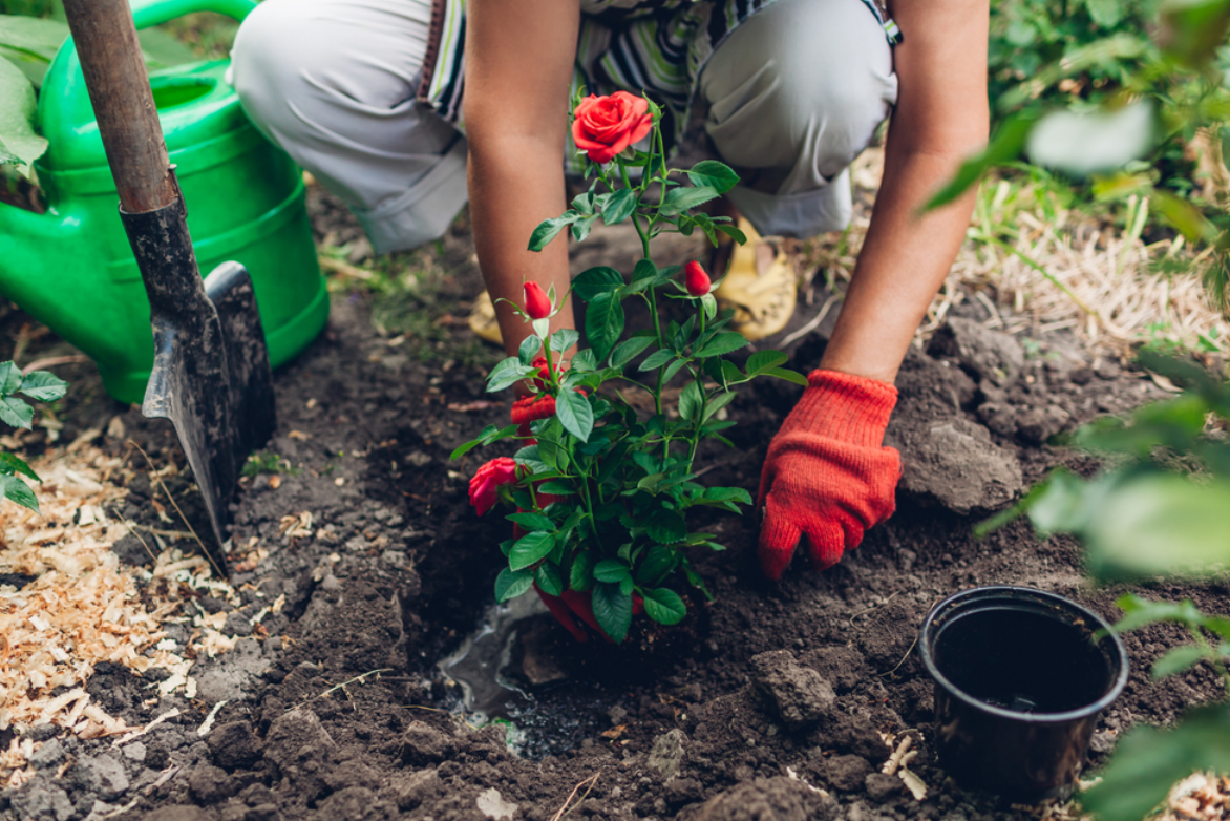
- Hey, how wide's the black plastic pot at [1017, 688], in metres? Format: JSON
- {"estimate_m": 0.12}
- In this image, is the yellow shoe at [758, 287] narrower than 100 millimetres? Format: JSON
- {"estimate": true}
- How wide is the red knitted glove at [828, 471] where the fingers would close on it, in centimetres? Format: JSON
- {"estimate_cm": 9}
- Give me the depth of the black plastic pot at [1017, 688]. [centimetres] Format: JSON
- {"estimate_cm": 67}
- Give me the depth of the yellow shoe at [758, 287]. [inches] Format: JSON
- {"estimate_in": 42}
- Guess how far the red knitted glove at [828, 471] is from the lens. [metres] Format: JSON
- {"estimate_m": 0.74}
